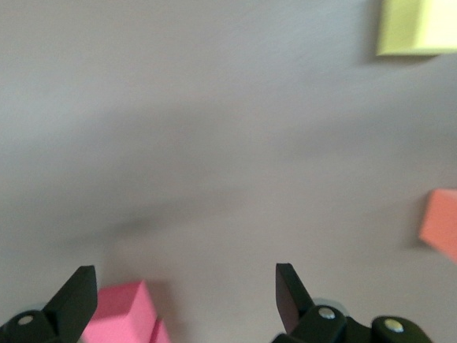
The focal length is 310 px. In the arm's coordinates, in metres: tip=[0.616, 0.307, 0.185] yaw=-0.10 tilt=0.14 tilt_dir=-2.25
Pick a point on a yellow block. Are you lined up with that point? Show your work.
Yellow block: pixel (419, 8)
Going straight down, the gripper lands at: (208, 173)
Offset right in the image ≈ 0.185 m
Offset up in the image ≈ 0.157 m
Image right, in the arm's axes = (cos(yaw), sin(yaw)) = (cos(-0.10), sin(-0.10)) = (0.995, -0.100)
Image up, in the arm's axes = (-sin(yaw), cos(yaw)) = (0.100, 0.995)
Move = offset right · image right + offset up · image up = 0.185 · (0.995, -0.100) + 0.157 · (0.100, 0.995) = (0.200, 0.138) m
Goal = tip + move = (0.616, 0.307) + (0.200, 0.138) = (0.816, 0.445) m
Distance to move = √(0.200² + 0.138²) = 0.243 m
Lined up (within 0.02 m)? 0.243 ≥ 0.02, so no
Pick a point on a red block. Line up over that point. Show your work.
Red block: pixel (123, 321)
Going straight down, the gripper lands at: (208, 173)
Offset right in the image ≈ -0.091 m
Offset up in the image ≈ -0.152 m
Image right, in the arm's axes = (cos(yaw), sin(yaw)) = (cos(-0.10), sin(-0.10)) = (0.995, -0.100)
Image up, in the arm's axes = (-sin(yaw), cos(yaw)) = (0.100, 0.995)
Move = offset right · image right + offset up · image up = -0.091 · (0.995, -0.100) + (-0.152) · (0.100, 0.995) = (-0.106, -0.142) m
Goal = tip + move = (0.616, 0.307) + (-0.106, -0.142) = (0.510, 0.165) m
Distance to move = √((-0.106)² + (-0.142)²) = 0.177 m
Already lined up (within 0.02 m)? 0.177 ≥ 0.02, so no
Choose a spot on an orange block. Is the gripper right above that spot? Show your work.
Orange block: pixel (438, 232)
Going straight down, the gripper lands at: (208, 173)
Offset right in the image ≈ 0.252 m
Offset up in the image ≈ -0.063 m
Image right, in the arm's axes = (cos(yaw), sin(yaw)) = (cos(-0.10), sin(-0.10)) = (0.995, -0.100)
Image up, in the arm's axes = (-sin(yaw), cos(yaw)) = (0.100, 0.995)
Move = offset right · image right + offset up · image up = 0.252 · (0.995, -0.100) + (-0.063) · (0.100, 0.995) = (0.244, -0.088) m
Goal = tip + move = (0.616, 0.307) + (0.244, -0.088) = (0.860, 0.219) m
Distance to move = √(0.244² + (-0.088)²) = 0.259 m
Lined up (within 0.02 m)? 0.259 ≥ 0.02, so no
